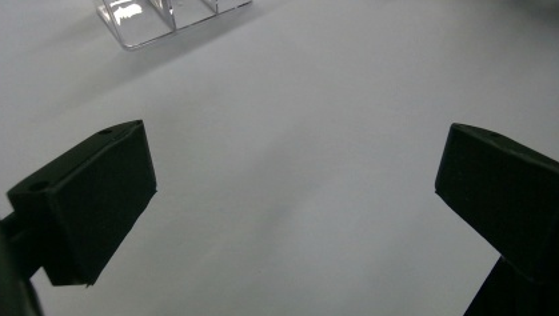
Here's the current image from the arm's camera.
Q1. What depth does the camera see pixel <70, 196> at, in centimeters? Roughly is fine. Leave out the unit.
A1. 6

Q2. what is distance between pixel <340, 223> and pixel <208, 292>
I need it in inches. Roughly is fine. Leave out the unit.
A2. 4

